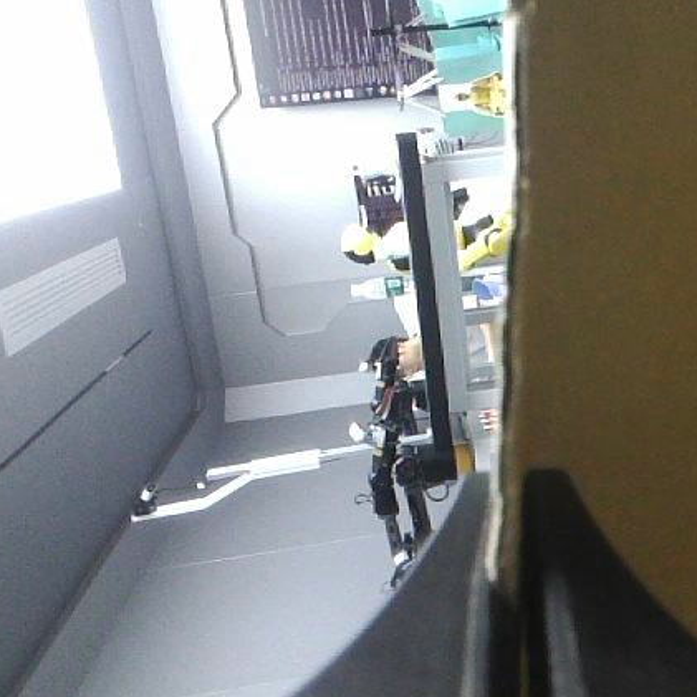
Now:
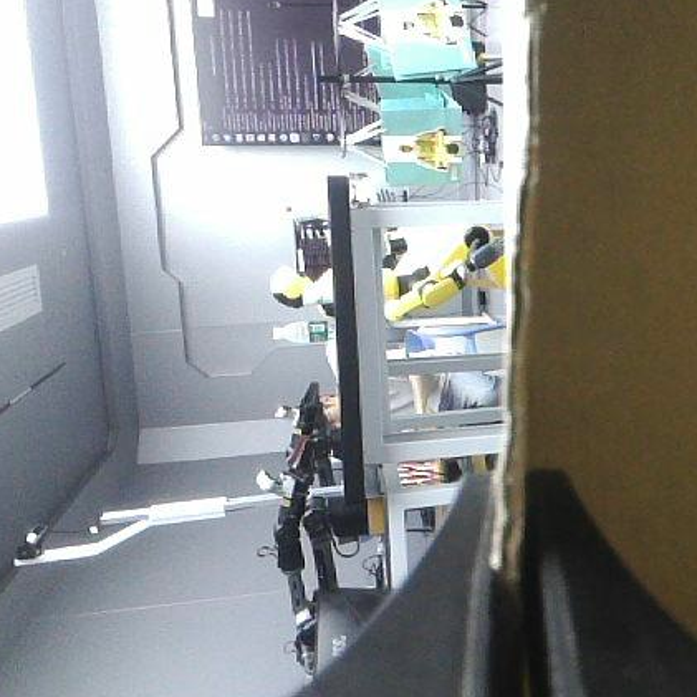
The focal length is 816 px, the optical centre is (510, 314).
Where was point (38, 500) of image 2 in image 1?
[137, 461]
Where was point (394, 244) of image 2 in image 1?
[456, 194]
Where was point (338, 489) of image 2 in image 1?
[425, 437]
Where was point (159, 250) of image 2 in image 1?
[228, 215]
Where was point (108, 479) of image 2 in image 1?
[200, 438]
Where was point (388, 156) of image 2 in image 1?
[445, 105]
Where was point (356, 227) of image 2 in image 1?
[428, 183]
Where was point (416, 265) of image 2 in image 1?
[479, 214]
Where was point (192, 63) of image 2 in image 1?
[244, 27]
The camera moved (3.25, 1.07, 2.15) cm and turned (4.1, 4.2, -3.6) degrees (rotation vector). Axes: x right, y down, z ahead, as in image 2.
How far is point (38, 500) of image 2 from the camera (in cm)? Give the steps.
Same point in image 1: (137, 461)
Lens distortion: too large to triangulate
Estimated depth ≈ 382.9 cm
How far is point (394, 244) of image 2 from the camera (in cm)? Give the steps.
Same point in image 1: (456, 194)
Lens distortion: small
With the camera's turn undone = (456, 194) rotated by (-4.1, -4.2, 3.6) degrees = (402, 247)
Parallax in x = 402 - 394 = 8 px, too small to triangulate
Estimated depth ≈ 334.4 cm
